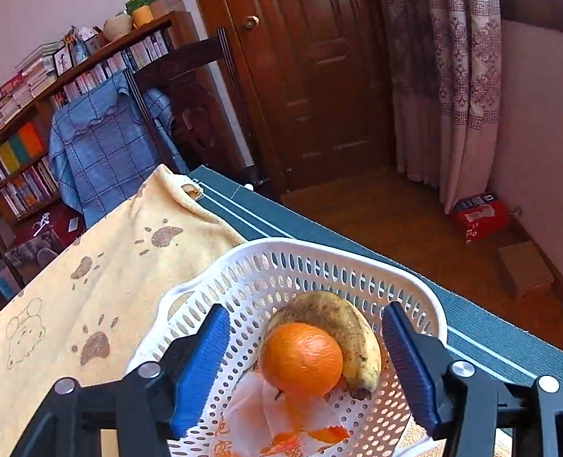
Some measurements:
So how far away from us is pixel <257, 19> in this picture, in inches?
45.8 inches
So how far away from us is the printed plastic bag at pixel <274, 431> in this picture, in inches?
5.3 inches
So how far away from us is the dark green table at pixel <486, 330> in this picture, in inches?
7.6 inches
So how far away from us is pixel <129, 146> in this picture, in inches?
43.4 inches
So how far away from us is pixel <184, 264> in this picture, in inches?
13.2 inches
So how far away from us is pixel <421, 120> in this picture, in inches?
45.7 inches
